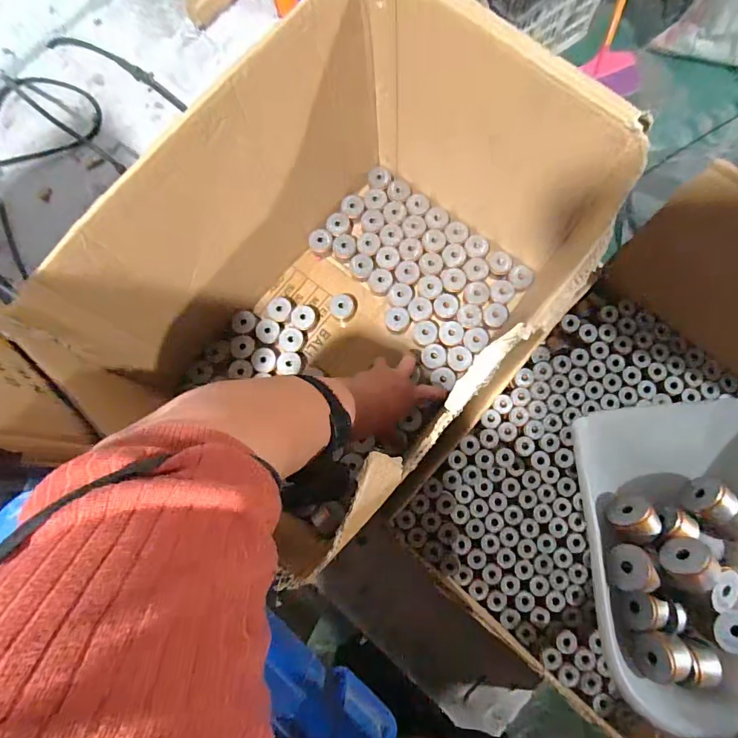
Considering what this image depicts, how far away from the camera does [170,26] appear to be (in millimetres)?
761

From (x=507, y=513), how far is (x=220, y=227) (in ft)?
1.56

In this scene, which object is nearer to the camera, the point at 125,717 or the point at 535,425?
the point at 125,717

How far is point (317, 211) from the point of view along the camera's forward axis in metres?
0.64

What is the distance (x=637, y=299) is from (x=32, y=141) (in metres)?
0.95

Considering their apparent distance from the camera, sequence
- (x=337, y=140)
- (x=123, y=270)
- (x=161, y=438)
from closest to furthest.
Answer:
(x=161, y=438), (x=123, y=270), (x=337, y=140)

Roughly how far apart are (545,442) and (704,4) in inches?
70.96

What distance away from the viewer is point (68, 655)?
110 millimetres

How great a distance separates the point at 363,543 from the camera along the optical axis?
0.58m

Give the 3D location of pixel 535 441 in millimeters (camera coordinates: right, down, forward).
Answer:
(201, 90, 501)

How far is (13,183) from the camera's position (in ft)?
2.41

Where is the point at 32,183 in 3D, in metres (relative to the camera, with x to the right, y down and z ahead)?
(-0.534, -0.289, 0.741)

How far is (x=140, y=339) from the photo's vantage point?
51.0 cm

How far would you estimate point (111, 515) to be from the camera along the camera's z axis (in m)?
0.16

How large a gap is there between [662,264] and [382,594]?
53.8 centimetres

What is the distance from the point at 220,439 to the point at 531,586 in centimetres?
43.1

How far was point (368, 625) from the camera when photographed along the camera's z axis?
1.796 feet

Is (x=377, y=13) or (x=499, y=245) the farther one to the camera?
(x=499, y=245)

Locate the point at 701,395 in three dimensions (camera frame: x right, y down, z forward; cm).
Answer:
(39.9, 3.4, 49.8)

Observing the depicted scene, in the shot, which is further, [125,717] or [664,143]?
[664,143]

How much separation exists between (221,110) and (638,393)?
533 millimetres

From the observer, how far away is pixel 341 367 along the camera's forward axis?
2.102 ft

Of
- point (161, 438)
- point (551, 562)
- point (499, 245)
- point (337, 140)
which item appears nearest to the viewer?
point (161, 438)
